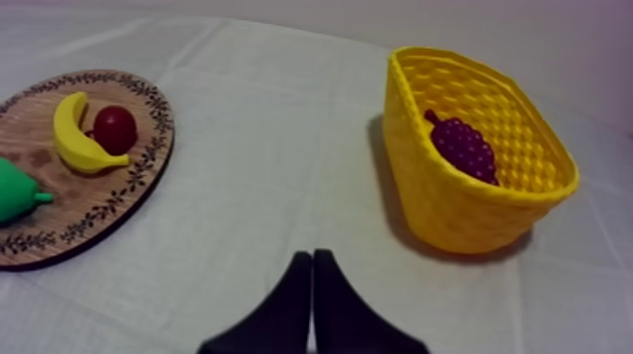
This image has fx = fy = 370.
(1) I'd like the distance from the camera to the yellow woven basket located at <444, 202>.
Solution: 27.5 cm
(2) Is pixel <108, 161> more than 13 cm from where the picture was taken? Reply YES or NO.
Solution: YES
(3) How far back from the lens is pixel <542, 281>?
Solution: 32.9 cm
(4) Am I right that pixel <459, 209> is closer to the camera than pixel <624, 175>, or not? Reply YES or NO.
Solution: YES
